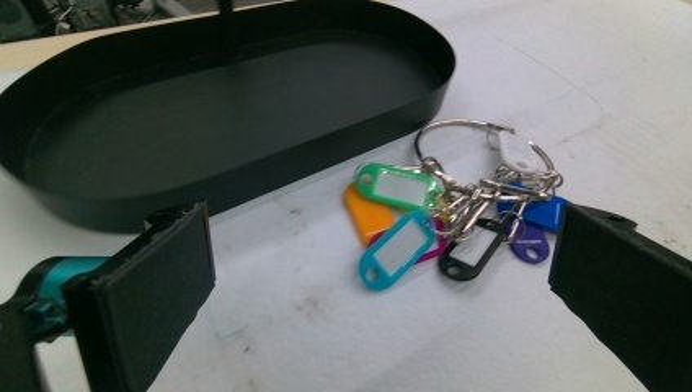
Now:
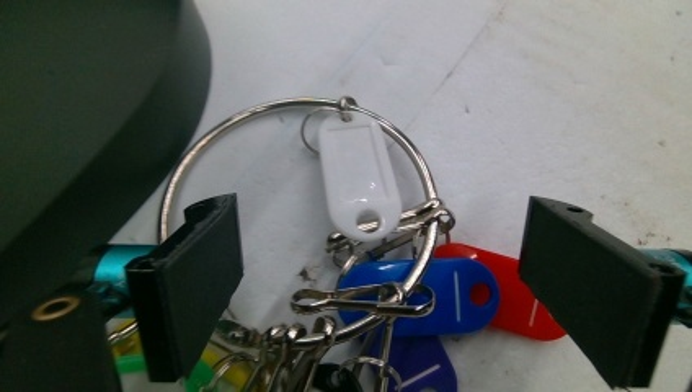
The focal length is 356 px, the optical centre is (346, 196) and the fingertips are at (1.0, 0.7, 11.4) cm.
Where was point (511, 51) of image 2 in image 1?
[602, 142]
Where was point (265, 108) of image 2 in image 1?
[467, 122]
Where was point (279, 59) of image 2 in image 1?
[477, 107]
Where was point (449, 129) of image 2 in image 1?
[562, 160]
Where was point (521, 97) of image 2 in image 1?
[604, 161]
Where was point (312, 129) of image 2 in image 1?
[491, 137]
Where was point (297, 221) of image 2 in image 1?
[476, 168]
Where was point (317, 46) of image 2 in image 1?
[497, 108]
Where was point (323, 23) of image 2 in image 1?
[501, 101]
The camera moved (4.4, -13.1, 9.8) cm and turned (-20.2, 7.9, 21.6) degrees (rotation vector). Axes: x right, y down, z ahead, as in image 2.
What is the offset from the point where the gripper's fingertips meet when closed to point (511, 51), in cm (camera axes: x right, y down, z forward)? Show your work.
In image 1: (602, 142)
Lens distortion: small
With the camera's turn undone = (602, 142) rotated by (20.2, -7.9, -21.6) degrees = (506, -81)
Disparity in y = -81 − 51 = -132 px
Pixels from centre = -81 − 196 = -277 px
Depth = (focal length × move down − pixels from centre × move ahead) / disparity = (356 × (-13.1) − (-277) × 9.8) / (-132) = (-4663.6 − (-2714.6)) / (-132) = -1949 / (-132) = 14.8 cm
Right of the camera ≈ 7.0 cm
Down from the camera ≈ -6.1 cm
Offset = (right, down, depth) − fingertips = (7.0, -6.1, 14.8) − (1.0, 0.7, 11.4) = (6.0, -6.8, 3.4) cm
If I closed now, would that point be between the fingertips? no
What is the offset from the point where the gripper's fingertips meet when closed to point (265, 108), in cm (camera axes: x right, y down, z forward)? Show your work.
In image 1: (467, 122)
Lens distortion: small
With the camera's turn undone = (467, 122) rotated by (20.2, -7.9, -21.6) degrees = (365, -56)
Disparity in y = -56 − 108 = -164 px
Pixels from centre = -56 − 196 = -252 px
Depth = (focal length × move down − pixels from centre × move ahead) / disparity = (356 × (-13.1) − (-252) × 9.8) / (-164) = (-4663.6 − (-2469.6)) / (-164) = -2194 / (-164) = 13.4 cm
Right of the camera = (x − centre x) × depth / focal length = (265 − 346) × 13.4 / 356 = -3.0 cm
Down from the camera = (y − centre y) × depth / focal length = (108 − 196) × 13.4 / 356 = -3.3 cm
Offset = (right, down, depth) − fingertips = (-3.0, -3.3, 13.4) − (1.0, 0.7, 11.4) = (-4.0, -4.0, 2.0) cm
If I closed now, would that point be between the fingertips? no
